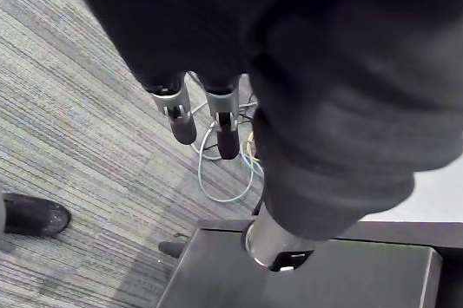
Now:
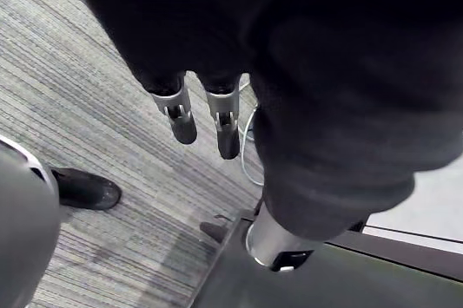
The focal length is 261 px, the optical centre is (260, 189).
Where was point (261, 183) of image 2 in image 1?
[220, 199]
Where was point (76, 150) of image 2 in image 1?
[20, 174]
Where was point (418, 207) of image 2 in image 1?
hidden
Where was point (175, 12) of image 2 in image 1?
on the gripper
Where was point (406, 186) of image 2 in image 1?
on the gripper
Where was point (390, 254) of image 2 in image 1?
hidden
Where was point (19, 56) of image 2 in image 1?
out of view
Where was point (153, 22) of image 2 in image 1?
on the gripper
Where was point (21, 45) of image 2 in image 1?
out of view
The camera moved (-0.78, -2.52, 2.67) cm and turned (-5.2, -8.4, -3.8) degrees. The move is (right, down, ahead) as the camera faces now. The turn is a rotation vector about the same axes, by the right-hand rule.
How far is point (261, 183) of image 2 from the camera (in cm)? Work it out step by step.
Match in image 1: (220, 199)
Lens distortion: small
Corrected for the turn = (220, 199) rotated by (5.2, 8.4, 3.8) degrees = (259, 174)
Shift in y = 174 - 183 = -9 px, too small to triangulate
Depth ≈ 69.8 cm
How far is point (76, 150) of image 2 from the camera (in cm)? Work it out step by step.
Match in image 1: (20, 174)
Lens distortion: small
Corrected for the turn = (20, 174) rotated by (5.2, 8.4, 3.8) degrees = (83, 140)
Shift in y = 140 - 150 = -10 px
Pixels from centre = 140 - 189 = -49 px
Depth = (focal length · move down - pixels from centre · move ahead) / shift = (261 · (-2.52) - (-49) · 2.67) / (-10) = (-657.72 - (-130.83)) / (-10) = -526.89 / (-10) = 52.7 cm
